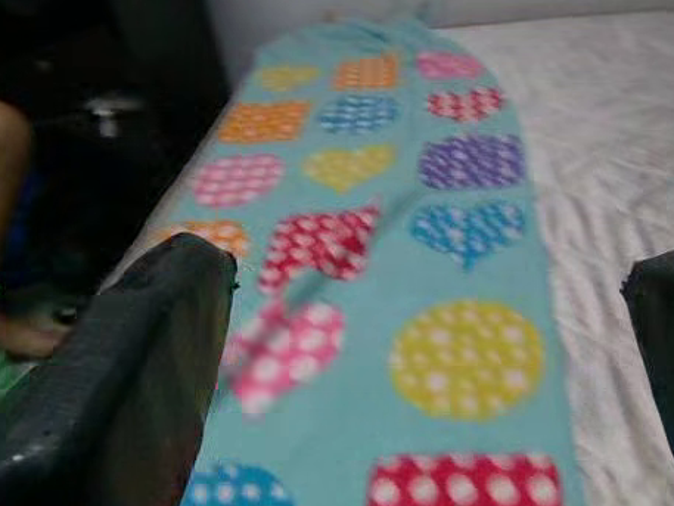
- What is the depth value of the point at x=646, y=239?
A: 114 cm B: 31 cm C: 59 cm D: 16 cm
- C
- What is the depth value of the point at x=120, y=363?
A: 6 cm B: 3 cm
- A
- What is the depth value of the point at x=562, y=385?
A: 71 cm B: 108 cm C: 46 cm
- C
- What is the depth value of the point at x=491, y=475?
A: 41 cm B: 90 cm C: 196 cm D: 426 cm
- A
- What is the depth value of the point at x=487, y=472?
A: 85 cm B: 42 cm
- B
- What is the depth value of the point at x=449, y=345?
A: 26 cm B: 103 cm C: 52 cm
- C
